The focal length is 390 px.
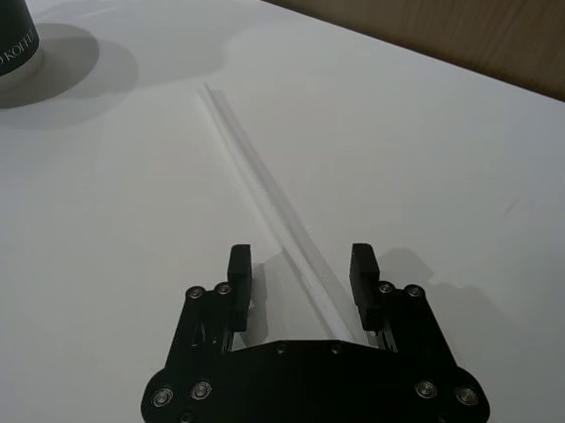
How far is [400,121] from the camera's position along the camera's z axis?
242 millimetres

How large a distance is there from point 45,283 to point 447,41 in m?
0.275

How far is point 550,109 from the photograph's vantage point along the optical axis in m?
0.245

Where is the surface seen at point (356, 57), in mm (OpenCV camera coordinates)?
(52, -108, 271)

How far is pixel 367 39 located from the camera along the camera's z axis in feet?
0.926

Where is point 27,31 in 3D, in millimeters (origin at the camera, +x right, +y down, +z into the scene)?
(-159, -112, 237)

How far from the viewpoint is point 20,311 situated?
0.167 metres

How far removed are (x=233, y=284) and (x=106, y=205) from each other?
0.091m

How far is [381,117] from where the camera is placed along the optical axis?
0.243 metres

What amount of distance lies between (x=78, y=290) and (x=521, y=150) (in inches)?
9.77

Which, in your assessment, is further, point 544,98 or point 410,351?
point 544,98

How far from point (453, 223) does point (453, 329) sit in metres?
0.057

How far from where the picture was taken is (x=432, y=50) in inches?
10.58

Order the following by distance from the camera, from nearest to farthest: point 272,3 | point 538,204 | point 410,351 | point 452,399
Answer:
point 452,399
point 410,351
point 538,204
point 272,3

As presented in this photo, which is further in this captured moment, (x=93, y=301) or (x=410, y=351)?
(x=93, y=301)

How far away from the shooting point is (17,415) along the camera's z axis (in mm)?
144

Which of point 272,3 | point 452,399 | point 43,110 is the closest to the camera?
point 452,399

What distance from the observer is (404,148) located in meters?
0.231

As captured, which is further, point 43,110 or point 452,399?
point 43,110

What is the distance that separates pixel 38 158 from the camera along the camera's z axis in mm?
215

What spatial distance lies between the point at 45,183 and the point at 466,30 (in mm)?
268

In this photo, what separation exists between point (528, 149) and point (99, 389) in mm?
252

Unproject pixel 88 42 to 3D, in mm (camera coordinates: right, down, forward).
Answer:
(-141, -123, 277)
